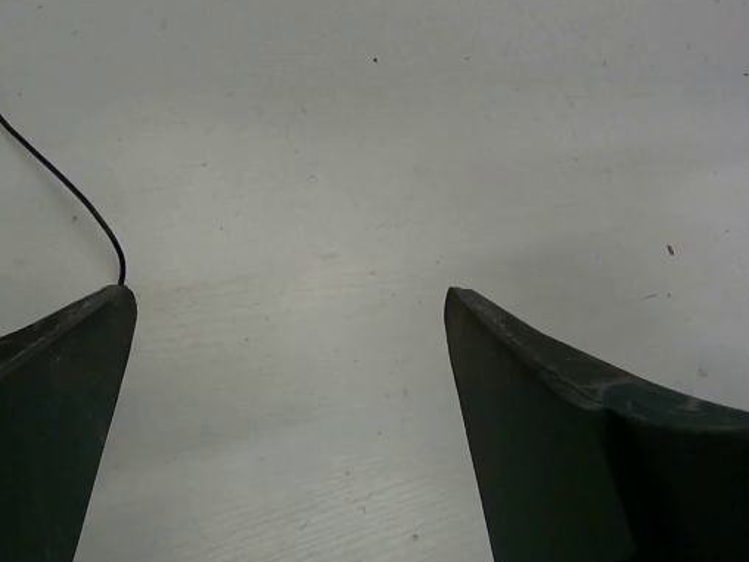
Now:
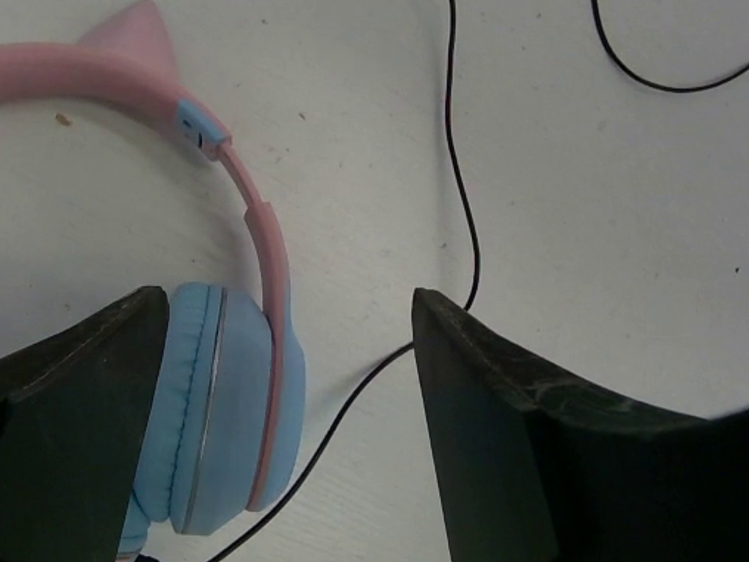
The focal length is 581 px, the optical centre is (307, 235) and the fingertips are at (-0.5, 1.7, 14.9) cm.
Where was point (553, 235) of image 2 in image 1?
[179, 141]
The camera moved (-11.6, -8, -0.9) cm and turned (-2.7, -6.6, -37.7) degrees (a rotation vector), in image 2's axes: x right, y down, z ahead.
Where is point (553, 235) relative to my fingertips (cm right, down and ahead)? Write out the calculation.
Match in image 1: (179, 141)
Lens distortion: small
Without the rotation = (179, 141) rotated by (2.7, 6.6, 37.7) degrees = (334, 78)
Disparity in x = 334 − 553 = -219 px
Pixels from centre = 334 − 307 = 27 px
Depth = (focal length × move right − pixels from centre × move ahead) / disparity = (581 × (-11.6) − 27 × (-0.9)) / (-219) = (-6739.6 − (-24.3)) / (-219) = -6715.3 / (-219) = 30.7 cm
Right of the camera = (x − centre x) × depth / focal length = (553 − 307) × 30.7 / 581 = 13.0 cm
Down from the camera = (y − centre y) × depth / focal length = (235 − 235) × 30.7 / 581 = 0.0 cm
Offset = (right, down, depth) − fingertips = (13.0, 0.0, 30.7) − (-0.5, 1.7, 14.9) = (13.5, -1.7, 15.8) cm
If I closed now, would that point be between the fingertips? no
